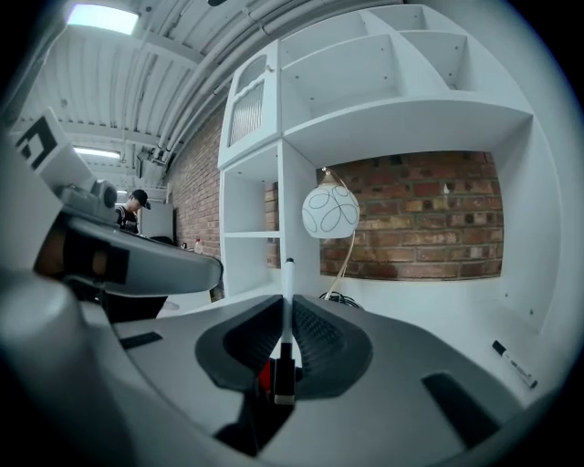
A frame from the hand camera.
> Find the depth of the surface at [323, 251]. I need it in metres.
0.579 metres
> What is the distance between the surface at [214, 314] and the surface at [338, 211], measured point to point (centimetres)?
24.2 centimetres
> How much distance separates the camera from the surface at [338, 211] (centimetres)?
25.0 centimetres
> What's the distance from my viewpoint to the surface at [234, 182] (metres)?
0.501 metres
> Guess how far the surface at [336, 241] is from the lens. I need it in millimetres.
548 millimetres
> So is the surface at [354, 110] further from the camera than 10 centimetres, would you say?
yes
